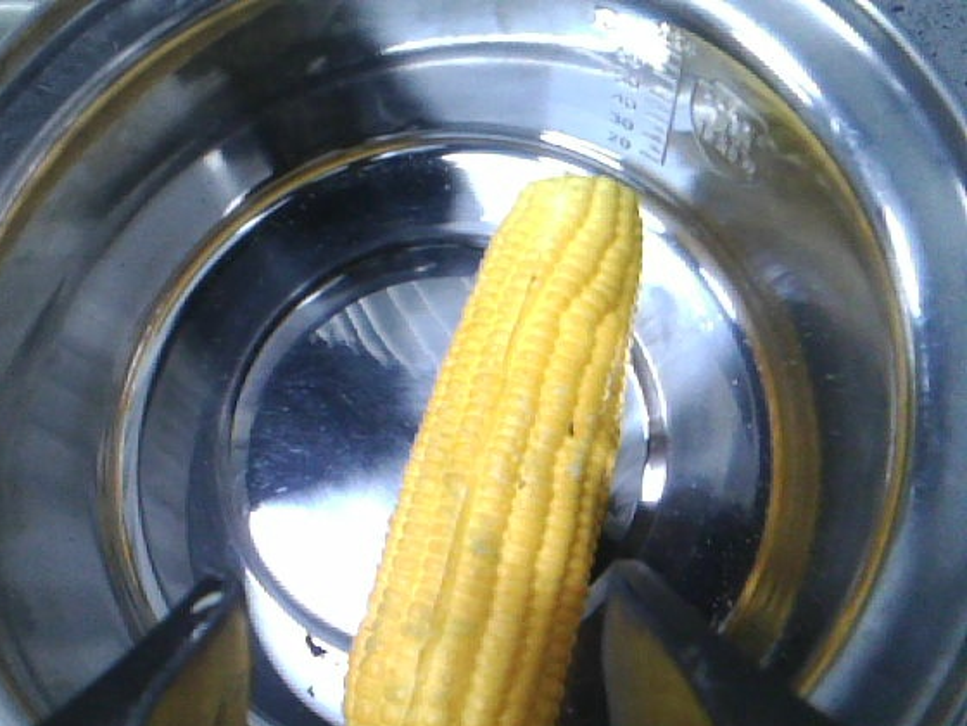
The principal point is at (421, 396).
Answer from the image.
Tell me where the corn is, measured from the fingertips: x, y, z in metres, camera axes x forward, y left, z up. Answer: (0.064, -0.009, -0.020)
